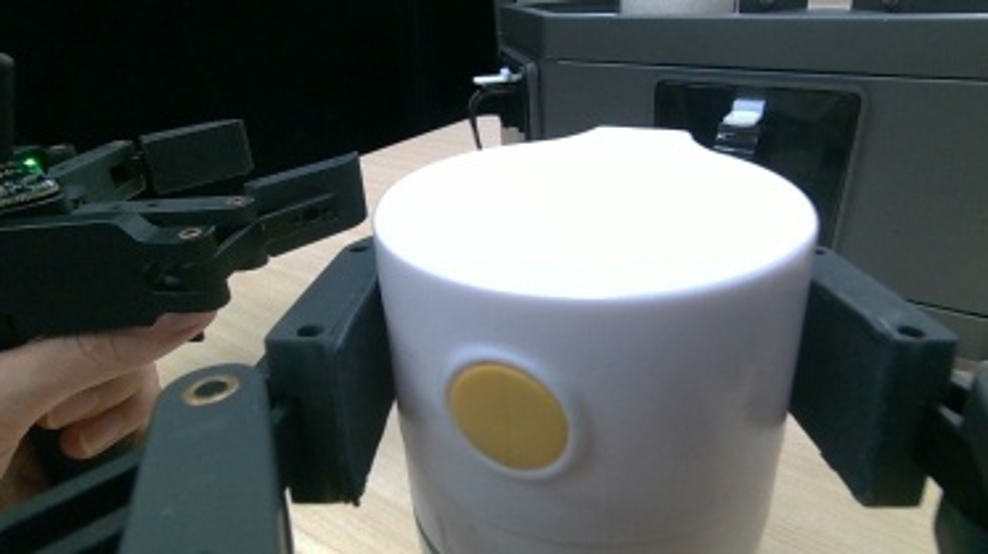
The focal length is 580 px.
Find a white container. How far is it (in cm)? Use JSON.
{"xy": [592, 247], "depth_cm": 6.6}
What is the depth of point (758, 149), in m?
0.243
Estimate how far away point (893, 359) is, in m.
0.069
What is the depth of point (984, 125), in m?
0.205
